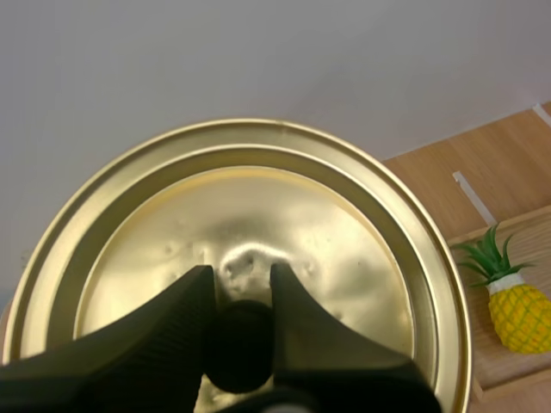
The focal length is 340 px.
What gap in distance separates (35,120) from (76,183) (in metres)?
0.089

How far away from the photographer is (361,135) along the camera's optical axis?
430 millimetres

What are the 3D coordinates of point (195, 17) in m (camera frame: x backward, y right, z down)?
(-0.242, -0.063, -0.137)

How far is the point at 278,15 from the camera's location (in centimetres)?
26.0

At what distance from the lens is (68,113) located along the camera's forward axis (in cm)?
27.2

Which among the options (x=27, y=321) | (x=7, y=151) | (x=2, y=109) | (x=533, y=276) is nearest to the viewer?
(x=27, y=321)

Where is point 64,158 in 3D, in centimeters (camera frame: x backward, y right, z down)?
(-31.1, -20.4, -4.4)

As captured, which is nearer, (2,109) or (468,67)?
(2,109)

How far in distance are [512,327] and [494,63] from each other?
298mm

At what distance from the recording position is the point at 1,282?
45.5cm

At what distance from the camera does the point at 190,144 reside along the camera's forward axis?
15.1 cm

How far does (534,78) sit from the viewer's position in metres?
0.445

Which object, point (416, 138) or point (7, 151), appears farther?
point (416, 138)

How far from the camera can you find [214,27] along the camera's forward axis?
25.2 cm

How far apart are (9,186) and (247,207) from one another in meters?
0.297

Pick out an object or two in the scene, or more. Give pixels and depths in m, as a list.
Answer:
- wooden tray (504, 372): 0.343 m
- lid (293, 216): 0.151 m

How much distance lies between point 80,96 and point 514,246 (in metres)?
0.481

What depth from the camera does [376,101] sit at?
15.12 inches
